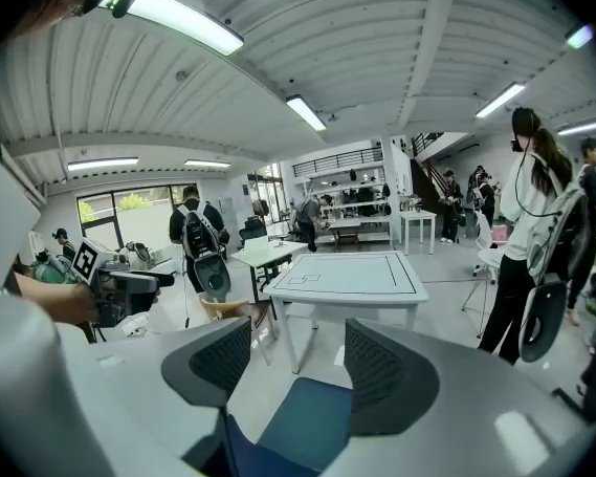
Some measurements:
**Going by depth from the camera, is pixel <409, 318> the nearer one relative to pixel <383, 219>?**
yes

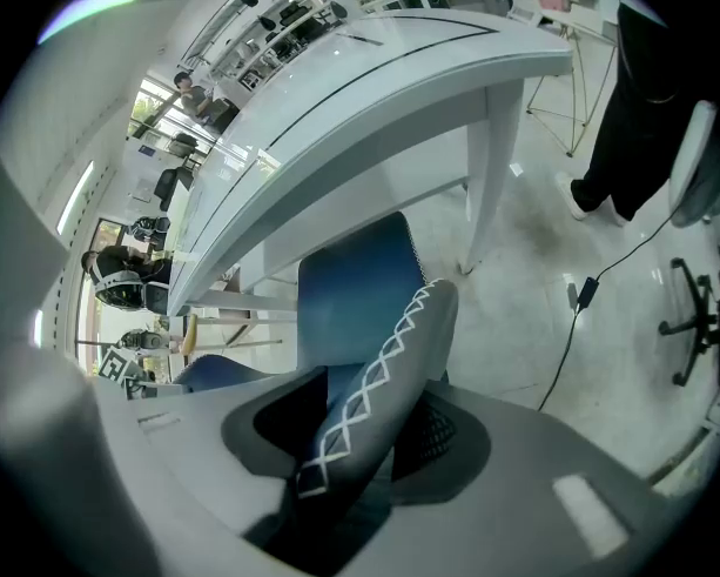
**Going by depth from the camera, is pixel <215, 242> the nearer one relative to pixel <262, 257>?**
yes

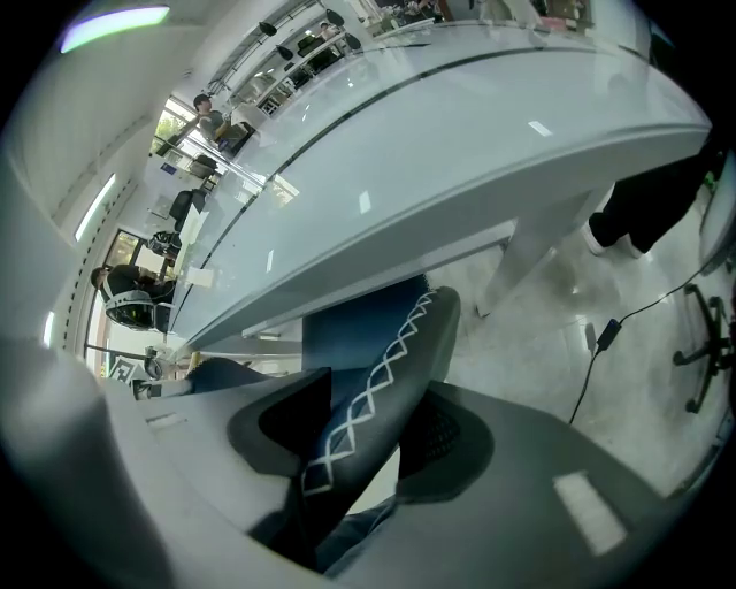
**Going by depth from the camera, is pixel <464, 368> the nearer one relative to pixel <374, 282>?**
no

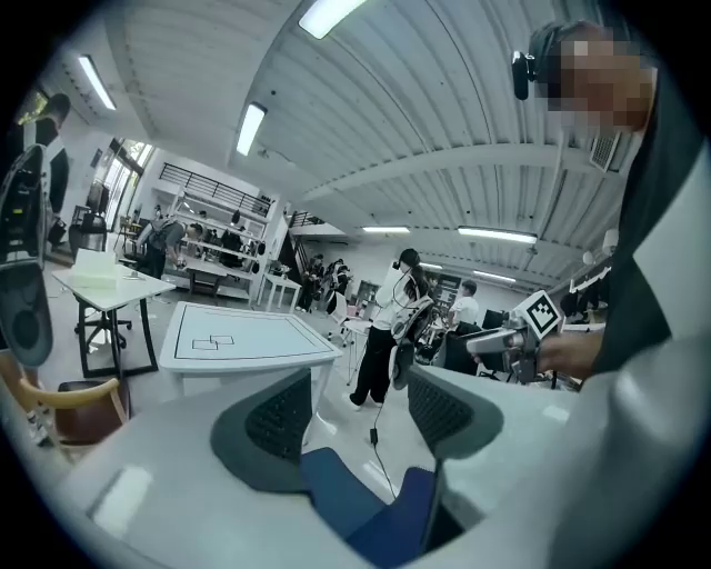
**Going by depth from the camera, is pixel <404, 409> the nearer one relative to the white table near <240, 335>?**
no

